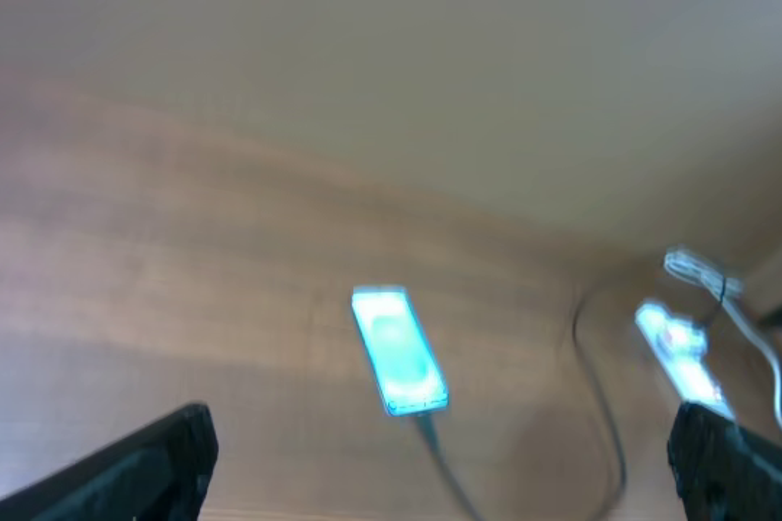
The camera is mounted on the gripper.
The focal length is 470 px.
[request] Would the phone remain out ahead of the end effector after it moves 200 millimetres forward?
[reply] Yes.
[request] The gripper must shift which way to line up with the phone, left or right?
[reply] left
